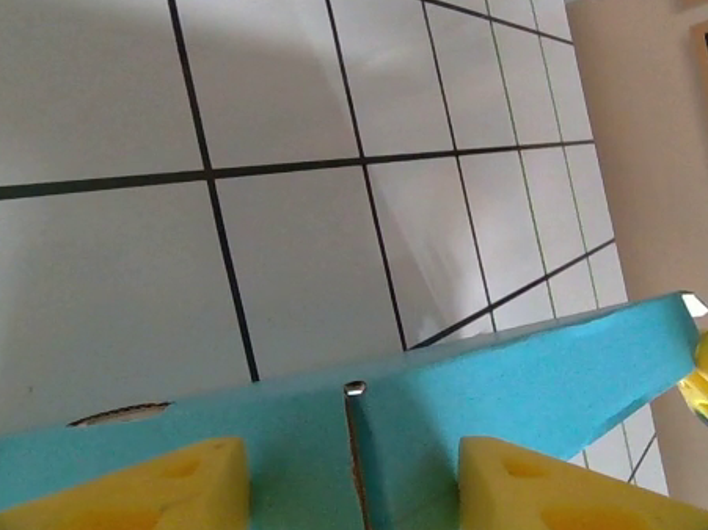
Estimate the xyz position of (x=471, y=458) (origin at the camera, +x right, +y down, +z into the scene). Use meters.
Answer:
(0.015, 0.025, 0.083)

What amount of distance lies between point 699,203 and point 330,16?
0.47 metres

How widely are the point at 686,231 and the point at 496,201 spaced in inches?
12.03

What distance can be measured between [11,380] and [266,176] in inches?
4.94

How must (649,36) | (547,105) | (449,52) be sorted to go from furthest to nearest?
(649,36) → (547,105) → (449,52)

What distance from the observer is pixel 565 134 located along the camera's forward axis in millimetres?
557

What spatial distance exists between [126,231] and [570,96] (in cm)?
49.6

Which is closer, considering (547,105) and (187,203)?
(187,203)

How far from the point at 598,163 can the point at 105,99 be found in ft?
1.75

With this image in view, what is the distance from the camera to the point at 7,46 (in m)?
0.18

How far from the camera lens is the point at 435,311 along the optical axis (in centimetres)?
34.6

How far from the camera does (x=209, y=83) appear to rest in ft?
0.79

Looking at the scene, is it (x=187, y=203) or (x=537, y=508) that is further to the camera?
(x=187, y=203)

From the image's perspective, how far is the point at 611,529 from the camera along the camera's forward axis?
7.2 centimetres

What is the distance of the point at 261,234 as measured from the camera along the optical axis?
25.1cm

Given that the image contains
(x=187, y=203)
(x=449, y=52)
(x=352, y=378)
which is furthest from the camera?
(x=449, y=52)

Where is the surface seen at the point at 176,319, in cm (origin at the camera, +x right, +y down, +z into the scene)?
(-6.2, 1.9, 21.5)

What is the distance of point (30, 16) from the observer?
186 mm

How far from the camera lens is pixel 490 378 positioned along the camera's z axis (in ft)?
0.36

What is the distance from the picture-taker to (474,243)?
394mm

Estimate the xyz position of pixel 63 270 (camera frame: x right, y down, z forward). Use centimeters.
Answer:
(-8.8, 0.2, 18.5)

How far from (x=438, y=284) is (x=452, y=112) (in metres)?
0.12

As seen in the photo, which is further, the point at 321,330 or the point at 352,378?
the point at 321,330
